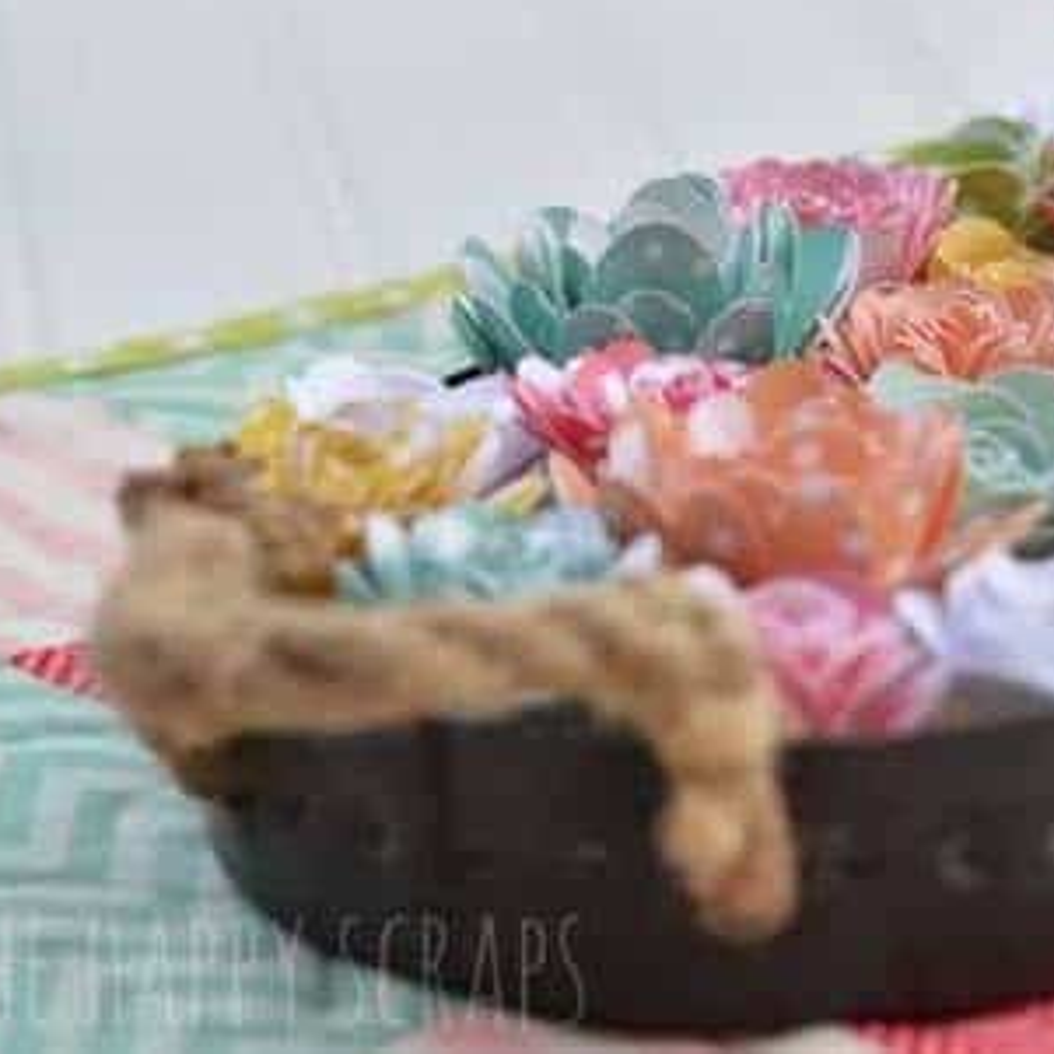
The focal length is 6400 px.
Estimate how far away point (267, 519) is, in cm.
85.7
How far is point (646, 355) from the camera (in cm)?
91.8
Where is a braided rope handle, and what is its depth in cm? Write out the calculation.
Pixel: (442, 660)
Edge pixels: (113, 583), (772, 772)
Size in the image = √((772 − 113)² + (772 − 583)²) = 686 px
True size ≈ 8.8 cm
Distance from the camera = focal length × true size ÷ size in the image = 6400 × 8.8 ÷ 686 = 82.1 cm
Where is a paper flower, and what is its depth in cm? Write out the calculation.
Pixel: (796, 484)
Edge pixels: (607, 460), (1027, 519)
Size in the image = √((1027 − 607)² + (519 − 460)²) = 424 px
True size ≈ 5.8 cm
Distance from the camera = focal length × true size ÷ size in the image = 6400 × 5.8 ÷ 424 = 87.5 cm
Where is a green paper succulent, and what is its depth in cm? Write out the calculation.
Pixel: (656, 281)
Edge pixels: (453, 302), (856, 264)
Size in the image = √((856 − 453)² + (302 − 264)²) = 405 px
True size ≈ 5.9 cm
Distance from the camera = focal length × true size ÷ size in the image = 6400 × 5.9 ÷ 405 = 93.2 cm
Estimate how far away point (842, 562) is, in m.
0.861
